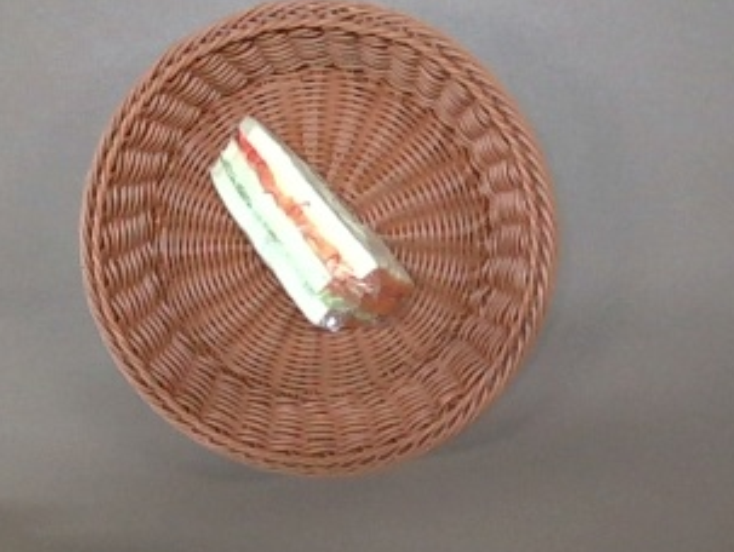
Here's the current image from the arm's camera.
| more distant: the round reddish-brown wicker basket located at column 180, row 330 or the sandwich located at column 304, row 221 | the round reddish-brown wicker basket |
| the spot at column 357, row 393 depth (from camera) | 24.7 inches |
| camera-to-spot at column 432, row 388 distance | 24.0 inches |
| the round reddish-brown wicker basket located at column 180, row 330 to the spot at column 357, row 393 dist | 5.0 inches |
| camera depth of the spot at column 531, row 378 | 25.3 inches |
| the spot at column 519, row 378 camera distance | 25.3 inches |
| the sandwich located at column 304, row 221–the spot at column 434, row 371 distance | 5.6 inches |
